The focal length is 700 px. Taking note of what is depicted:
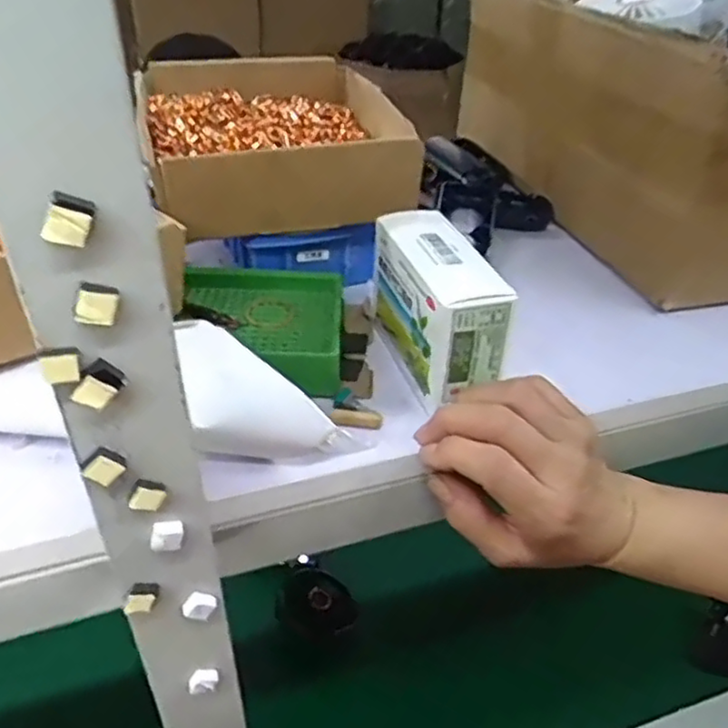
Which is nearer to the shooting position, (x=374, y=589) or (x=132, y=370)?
(x=132, y=370)

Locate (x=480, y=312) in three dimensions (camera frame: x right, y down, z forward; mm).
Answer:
(59, -26, 351)

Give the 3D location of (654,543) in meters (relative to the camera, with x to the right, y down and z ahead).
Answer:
(0.166, 0.102, 0.397)

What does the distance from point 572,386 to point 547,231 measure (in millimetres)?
145

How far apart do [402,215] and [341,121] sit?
172 millimetres

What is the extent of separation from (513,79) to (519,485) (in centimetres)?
40.7

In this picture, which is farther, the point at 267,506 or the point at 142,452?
the point at 267,506

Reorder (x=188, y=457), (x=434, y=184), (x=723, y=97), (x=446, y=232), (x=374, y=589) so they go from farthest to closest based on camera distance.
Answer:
(x=374, y=589) → (x=434, y=184) → (x=723, y=97) → (x=446, y=232) → (x=188, y=457)

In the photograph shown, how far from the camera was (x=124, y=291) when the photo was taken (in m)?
0.21

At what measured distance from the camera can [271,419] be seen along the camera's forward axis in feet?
1.10

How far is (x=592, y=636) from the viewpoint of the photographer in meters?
0.81

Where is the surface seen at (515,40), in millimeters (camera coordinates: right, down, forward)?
(125, -268, 577)

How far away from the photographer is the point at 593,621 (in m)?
0.81

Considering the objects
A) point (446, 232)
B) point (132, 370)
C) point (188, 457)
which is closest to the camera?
point (132, 370)

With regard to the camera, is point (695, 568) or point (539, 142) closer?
point (695, 568)

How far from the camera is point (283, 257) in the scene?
458 mm

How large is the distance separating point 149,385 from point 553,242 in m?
0.41

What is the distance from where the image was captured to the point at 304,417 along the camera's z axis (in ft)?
1.09

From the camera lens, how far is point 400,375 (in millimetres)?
411

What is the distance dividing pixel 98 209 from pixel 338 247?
28.6cm

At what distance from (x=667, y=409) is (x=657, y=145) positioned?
180 millimetres

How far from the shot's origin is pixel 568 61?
1.757 feet

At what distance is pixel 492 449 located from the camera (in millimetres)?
339
